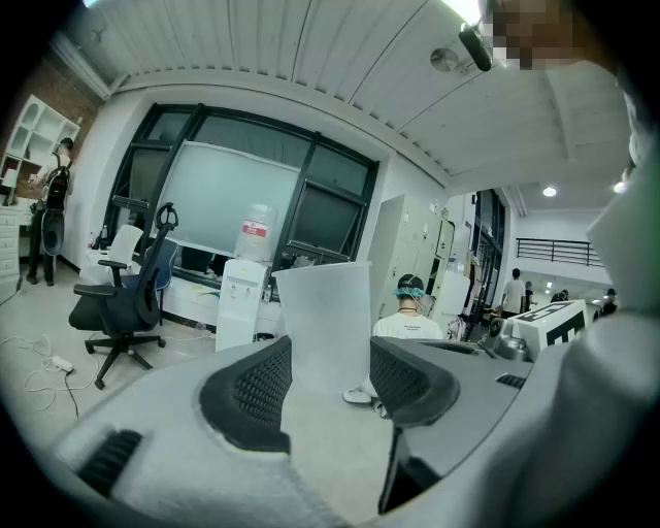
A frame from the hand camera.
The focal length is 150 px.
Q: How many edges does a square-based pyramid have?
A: Eight edges
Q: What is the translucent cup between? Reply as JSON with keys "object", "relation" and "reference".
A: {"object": "translucent cup", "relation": "between", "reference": "dark gripper pads"}
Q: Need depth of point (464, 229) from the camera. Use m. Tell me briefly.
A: Depth: 1.68 m.
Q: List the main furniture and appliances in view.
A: Office chairs, water dispenser, cabinets, shelf
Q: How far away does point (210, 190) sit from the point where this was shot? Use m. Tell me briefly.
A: Depth: 1.44 m.
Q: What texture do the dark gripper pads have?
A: They have a raised, bumpy grid texture.
